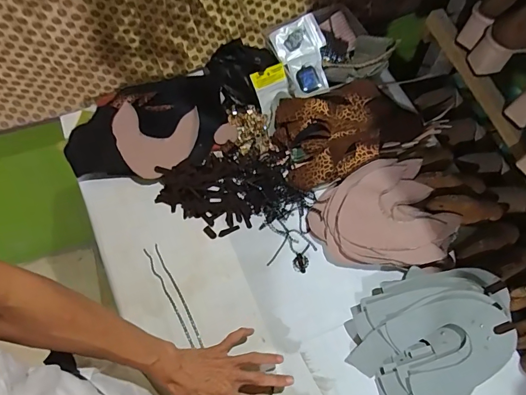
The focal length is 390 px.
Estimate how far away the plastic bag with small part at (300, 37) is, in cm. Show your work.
Edges: (274, 51), (320, 29)
Real size ≈ 10.6 cm
Size in the image = sqrt((320 - 274)^2 + (51 - 29)^2) = 51 px
Distance = focal length * real size / size in the image = 390 * 10.6 / 51 = 81.1 cm
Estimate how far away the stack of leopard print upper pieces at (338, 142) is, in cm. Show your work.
Edges: (290, 181), (421, 119)
Real size ≈ 27.5 cm
Size in the image = sqrt((421 - 290)^2 + (181 - 119)^2) = 145 px
Distance = focal length * real size / size in the image = 390 * 27.5 / 145 = 74.0 cm
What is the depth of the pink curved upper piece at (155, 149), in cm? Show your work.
Edges: (111, 128), (199, 128)
Real size ≈ 16.9 cm
Size in the image = 199 - 111 = 88 px
Distance = focal length * real size / size in the image = 390 * 16.9 / 88 = 74.9 cm
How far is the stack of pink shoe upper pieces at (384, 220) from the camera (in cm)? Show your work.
Edges: (306, 220), (461, 220)
Real size ≈ 27.7 cm
Size in the image = 461 - 306 = 155 px
Distance = focal length * real size / size in the image = 390 * 27.7 / 155 = 69.7 cm
